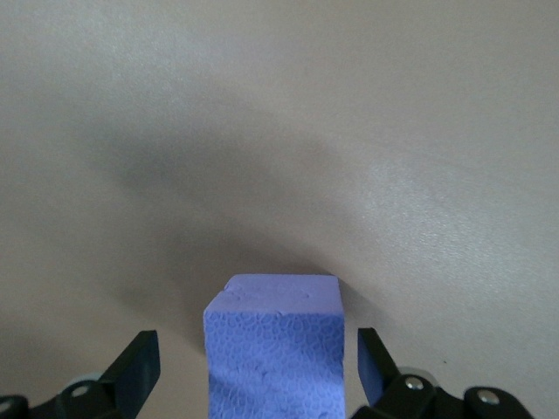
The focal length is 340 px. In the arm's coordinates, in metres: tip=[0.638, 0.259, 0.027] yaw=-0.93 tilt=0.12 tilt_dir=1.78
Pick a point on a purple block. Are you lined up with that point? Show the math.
Purple block: pixel (272, 350)
Going straight down, the gripper lands at: (259, 333)
Error right in the image ≈ 0.011 m
Error up in the image ≈ 0.006 m (measured in the arm's xy plane; from this camera angle, the point appears below the landing spot)
Image right, in the arm's axes = (cos(yaw), sin(yaw)) = (cos(-0.93), sin(-0.93)) = (0.598, -0.802)
Image up, in the arm's axes = (-sin(yaw), cos(yaw)) = (0.802, 0.598)
Move = error right × image right + error up × image up = 0.011 × (0.598, -0.802) + 0.006 × (0.802, 0.598) = (0.011, -0.005) m
New position = tip + move = (0.638, 0.259) + (0.011, -0.005) = (0.649, 0.254) m
Distance to move = √(0.011² + (-0.005)²) = 0.012 m
Lined up (within 0.02 m)? 0.012 < 0.02, so yes
